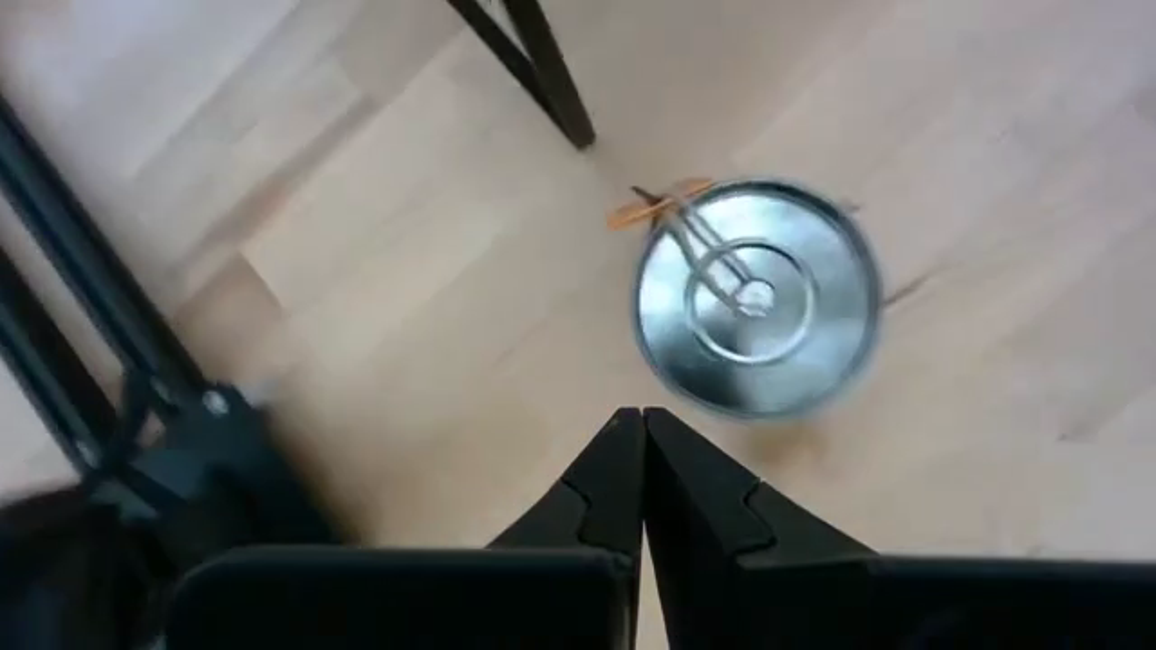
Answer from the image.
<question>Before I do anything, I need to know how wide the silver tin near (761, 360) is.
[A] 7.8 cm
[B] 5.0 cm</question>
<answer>A</answer>
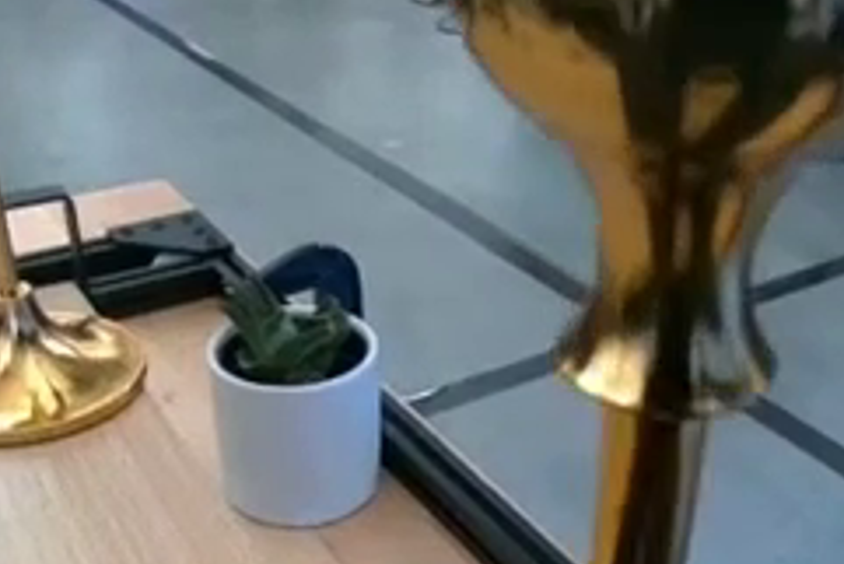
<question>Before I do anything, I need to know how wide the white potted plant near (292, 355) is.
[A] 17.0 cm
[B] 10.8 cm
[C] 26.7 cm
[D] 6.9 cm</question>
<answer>D</answer>
